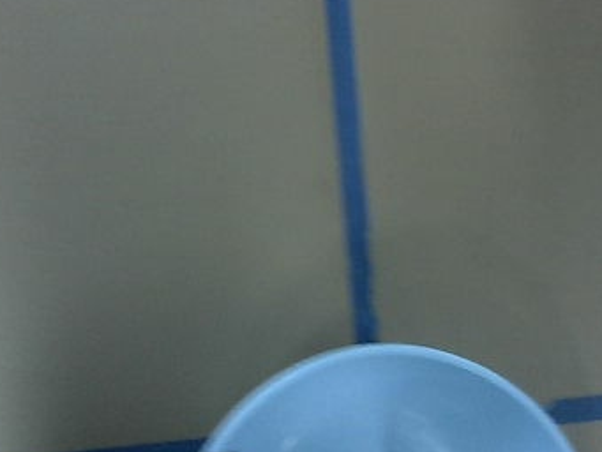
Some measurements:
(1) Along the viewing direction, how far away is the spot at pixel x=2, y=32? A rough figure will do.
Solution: 0.31 m
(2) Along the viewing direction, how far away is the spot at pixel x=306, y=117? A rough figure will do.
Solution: 0.32 m
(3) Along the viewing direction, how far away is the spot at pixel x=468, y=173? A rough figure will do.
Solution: 0.32 m
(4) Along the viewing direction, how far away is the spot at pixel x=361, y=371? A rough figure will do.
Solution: 0.28 m
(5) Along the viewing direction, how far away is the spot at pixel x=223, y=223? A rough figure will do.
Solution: 0.32 m
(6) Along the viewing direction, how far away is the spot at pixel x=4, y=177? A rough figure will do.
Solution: 0.31 m
